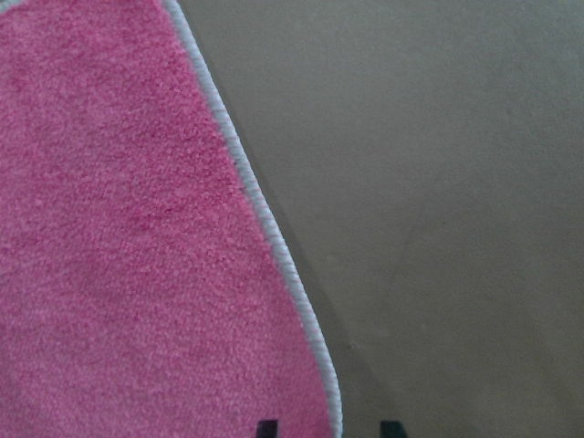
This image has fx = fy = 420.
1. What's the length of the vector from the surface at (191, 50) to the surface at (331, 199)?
My estimate is 0.088m.
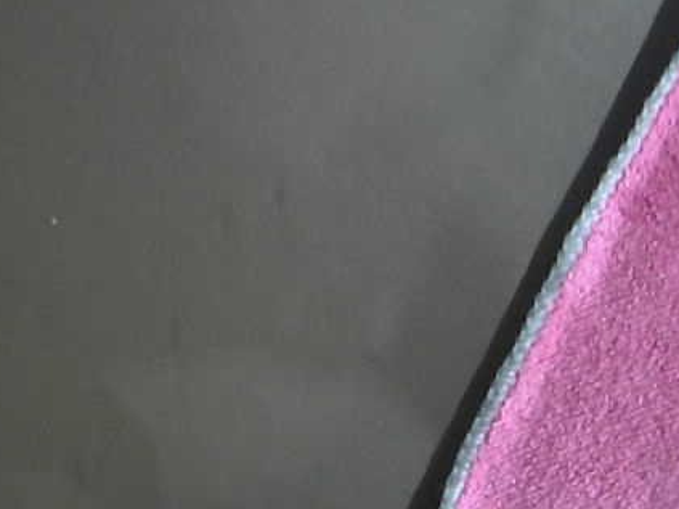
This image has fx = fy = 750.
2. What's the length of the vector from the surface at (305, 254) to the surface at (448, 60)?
My estimate is 0.059m.
